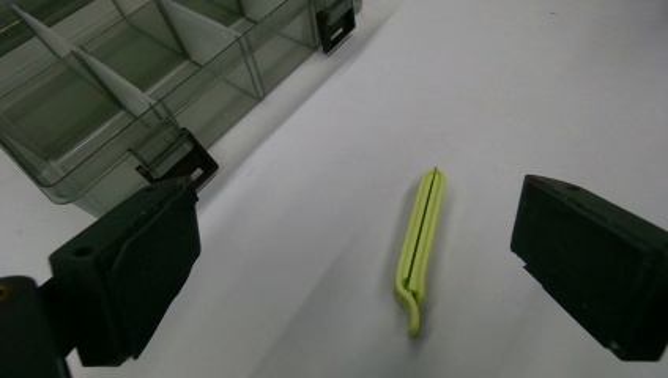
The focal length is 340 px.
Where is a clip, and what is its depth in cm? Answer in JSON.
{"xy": [411, 268], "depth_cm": 12.5}
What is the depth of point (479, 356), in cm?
11.7
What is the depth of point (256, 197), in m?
0.15
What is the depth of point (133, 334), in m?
0.06
